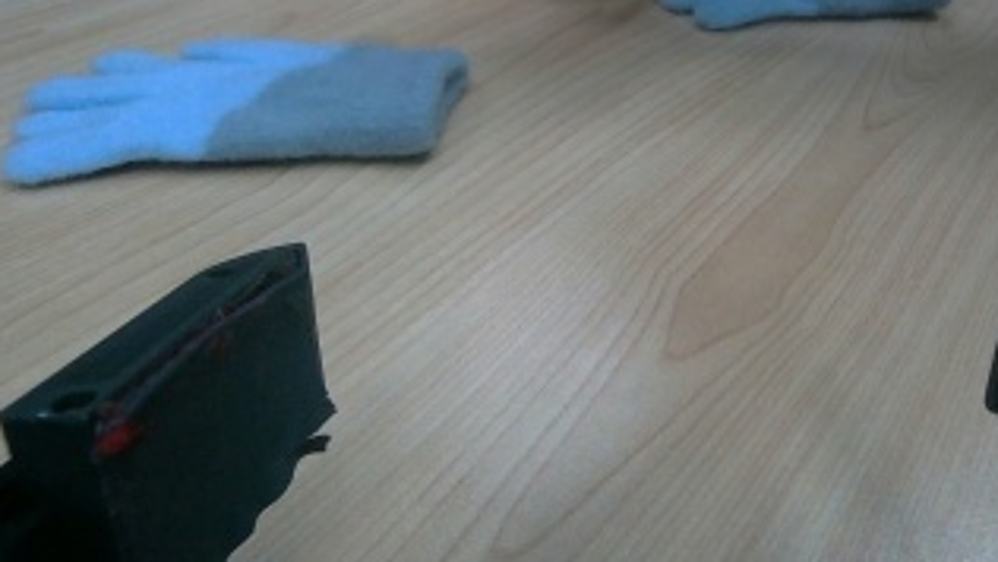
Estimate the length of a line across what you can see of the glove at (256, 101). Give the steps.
Physical size ~ 13.8 cm
Edges: (19, 120), (466, 86)
Size in the image = sqrt((466 - 19)**2 + (120 - 86)**2) = 448 px
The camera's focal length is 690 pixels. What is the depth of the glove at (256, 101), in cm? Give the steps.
Depth = focal length * physical size / size in the image = 690 * 13.8 / 448 = 21.3 cm
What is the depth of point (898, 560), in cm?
12.5
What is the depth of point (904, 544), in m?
0.128
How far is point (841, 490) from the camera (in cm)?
13.5
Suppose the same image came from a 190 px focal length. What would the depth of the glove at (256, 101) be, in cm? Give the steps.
Depth = focal length * physical size / size in the image = 190 * 13.8 / 448 = 5.9 cm
